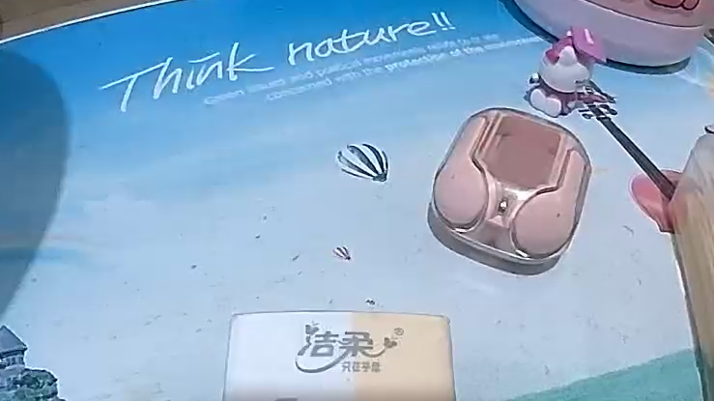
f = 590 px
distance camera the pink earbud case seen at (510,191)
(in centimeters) 14.5 cm
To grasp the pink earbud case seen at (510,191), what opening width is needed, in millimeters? 39 mm
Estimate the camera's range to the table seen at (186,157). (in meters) 0.188 m
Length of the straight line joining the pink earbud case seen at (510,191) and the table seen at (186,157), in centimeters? 10.4 cm
